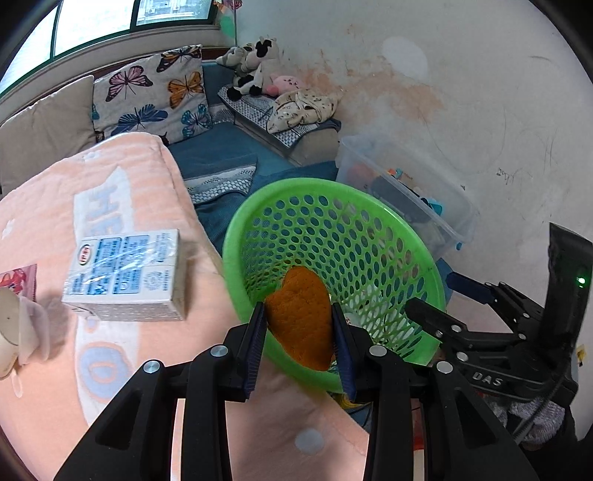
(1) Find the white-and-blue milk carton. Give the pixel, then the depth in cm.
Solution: <126, 274>, 13.1 cm
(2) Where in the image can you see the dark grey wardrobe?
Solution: I can't find the dark grey wardrobe in this picture.
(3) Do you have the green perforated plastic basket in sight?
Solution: yes
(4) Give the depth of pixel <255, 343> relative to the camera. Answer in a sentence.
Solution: The distance from the camera to pixel <255, 343> comes out to 8.7 cm.
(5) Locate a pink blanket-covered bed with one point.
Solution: <141, 178>
